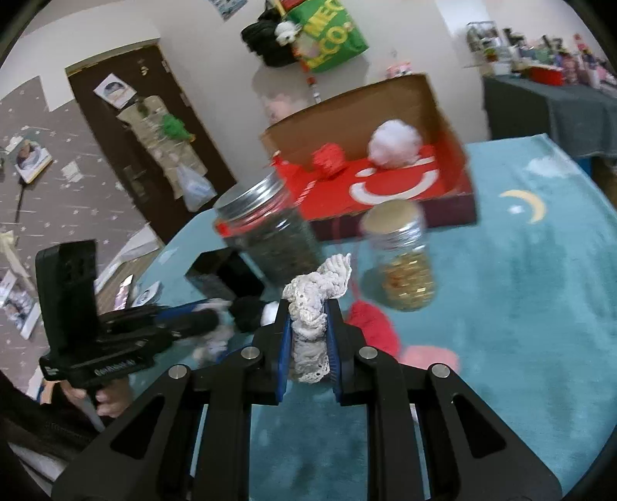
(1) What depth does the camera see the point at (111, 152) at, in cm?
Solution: 96.0
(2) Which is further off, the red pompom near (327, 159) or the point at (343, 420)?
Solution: red pompom near (327, 159)
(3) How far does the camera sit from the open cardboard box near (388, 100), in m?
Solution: 0.351
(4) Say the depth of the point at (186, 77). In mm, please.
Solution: 1279
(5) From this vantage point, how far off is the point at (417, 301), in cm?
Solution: 16.4
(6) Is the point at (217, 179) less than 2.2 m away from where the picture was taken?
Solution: Yes
